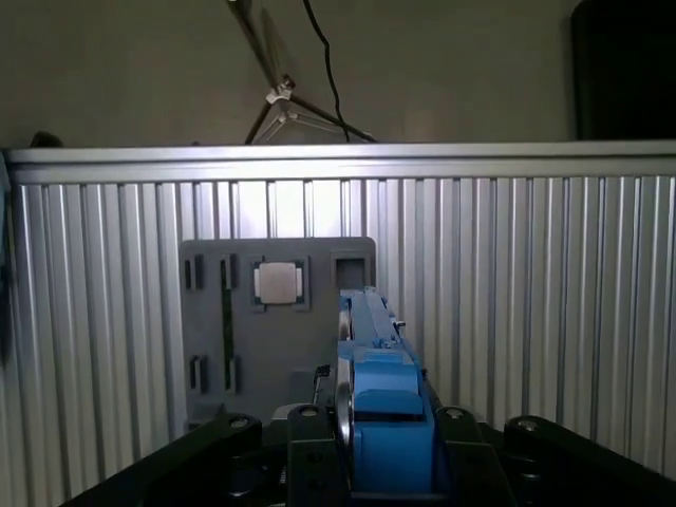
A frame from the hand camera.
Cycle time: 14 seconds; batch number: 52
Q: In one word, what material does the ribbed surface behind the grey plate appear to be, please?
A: Metal
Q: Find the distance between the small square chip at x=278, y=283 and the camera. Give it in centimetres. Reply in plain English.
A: The camera sees the small square chip at x=278, y=283 at a depth of 42.7 centimeters.
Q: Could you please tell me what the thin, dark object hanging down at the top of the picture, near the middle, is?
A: It looks like a black cable.
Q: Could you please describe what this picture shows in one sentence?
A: A dark gripper and a blue mechanical part are seen in front of a ribbed metallic surface, on which there is a grey plate holding a small square chip-like piece.
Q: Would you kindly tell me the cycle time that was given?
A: 14 seconds
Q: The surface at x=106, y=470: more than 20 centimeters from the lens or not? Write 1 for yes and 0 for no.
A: 1
